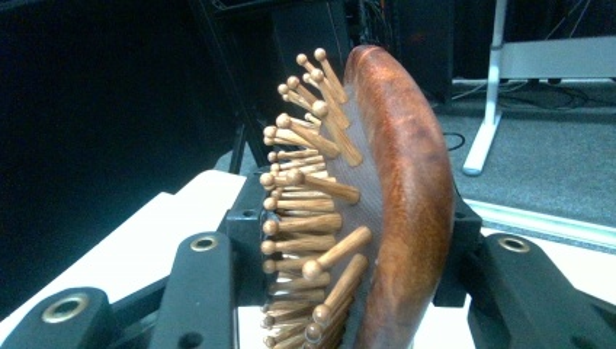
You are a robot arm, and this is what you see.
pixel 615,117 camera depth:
1371 millimetres
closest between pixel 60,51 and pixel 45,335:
Pixel 45,335
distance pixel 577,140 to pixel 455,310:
1467 millimetres
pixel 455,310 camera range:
276 millimetres
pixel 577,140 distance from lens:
1314 millimetres
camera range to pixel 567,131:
1369 millimetres
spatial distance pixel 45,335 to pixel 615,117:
1933 millimetres
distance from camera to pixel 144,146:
1140 millimetres
